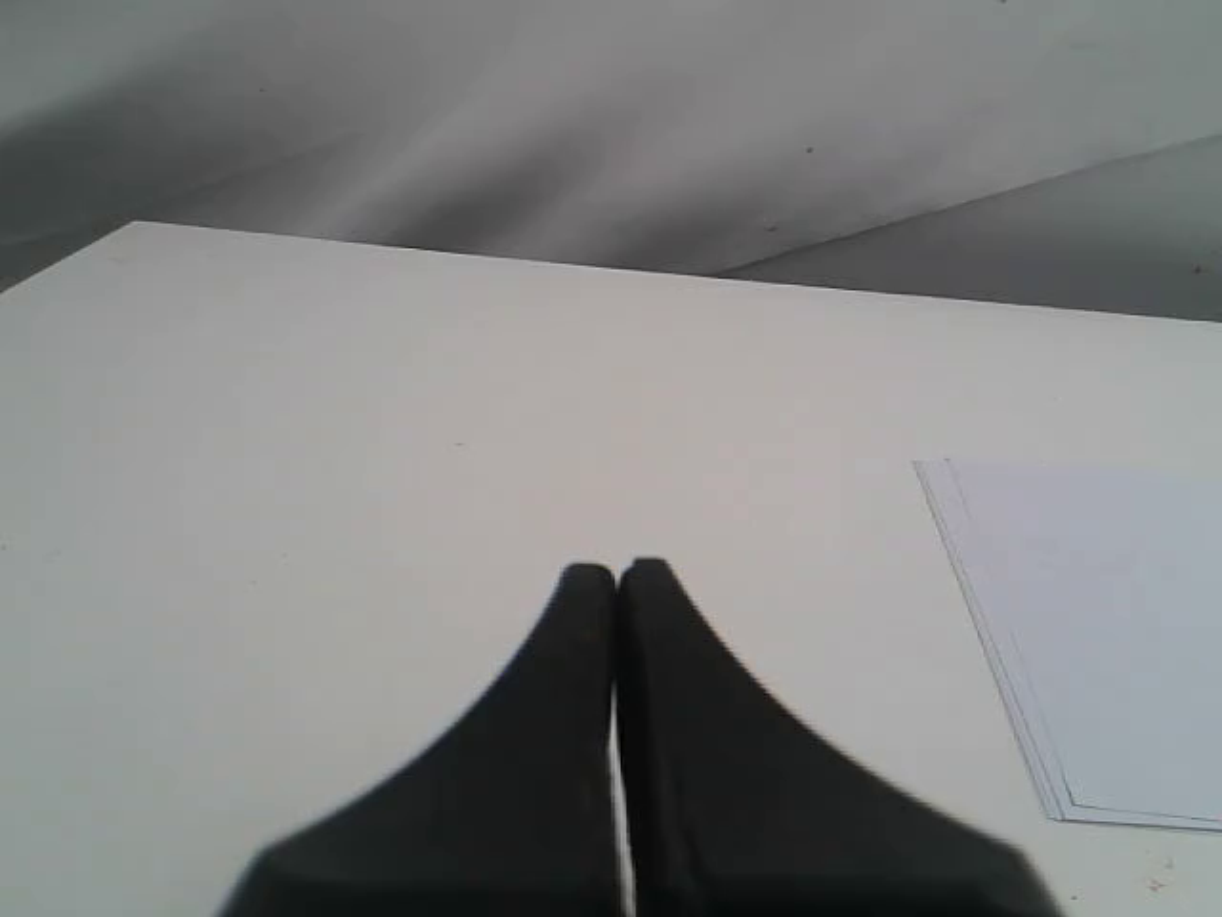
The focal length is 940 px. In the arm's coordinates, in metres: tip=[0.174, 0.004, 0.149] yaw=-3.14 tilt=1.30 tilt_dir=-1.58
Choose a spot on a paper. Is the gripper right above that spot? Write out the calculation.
Paper: at (1108, 633)
Spot straight below the gripper: below the picture
Error right in the picture ≈ 0.211 m
Error up in the picture ≈ 0.184 m
Picture right, in the arm's axes = (cos(yaw), sin(yaw)) = (cos(-3.14), sin(-3.14)) = (-1.000, -0.002)
Picture up, in the arm's axes = (-sin(yaw), cos(yaw)) = (0.002, -1.000)
Move = error right × picture right + error up × picture up = 0.211 × (-1.000, -0.002) + 0.184 × (0.002, -1.000) = (-0.211, -0.184) m
New position = tip + move = (0.174, 0.004) + (-0.211, -0.184) = (-0.037, -0.180) m
Distance to move = √((-0.211)² + (-0.184)²) = 0.280 m
Lined up (within 0.02 m)? 0.280 ≥ 0.02, so no
